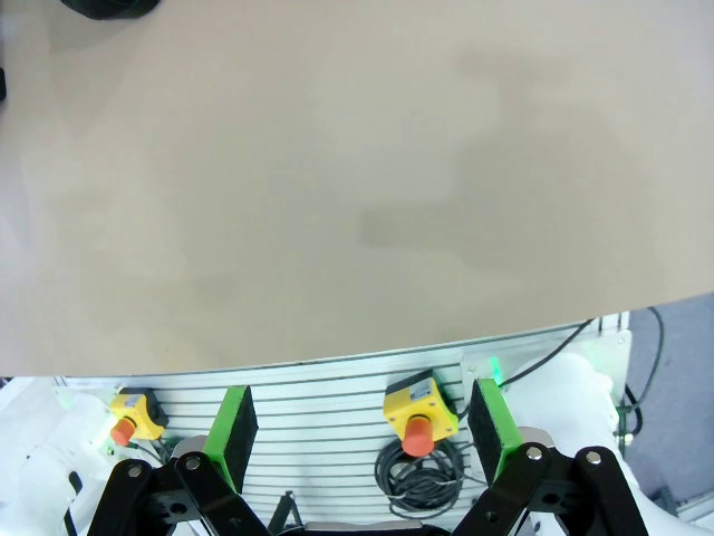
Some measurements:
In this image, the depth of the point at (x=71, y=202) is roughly 0.341 m.
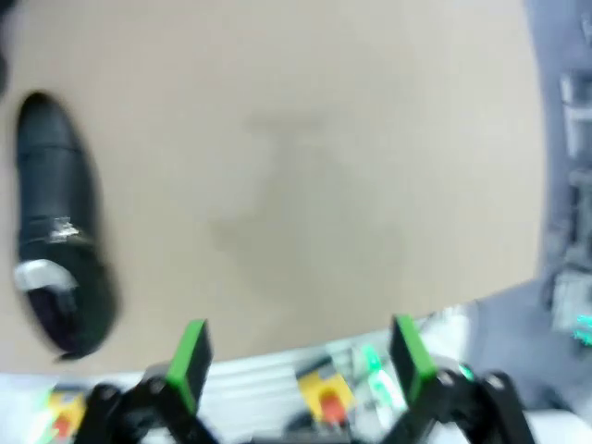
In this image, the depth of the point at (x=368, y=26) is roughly 0.325 m.
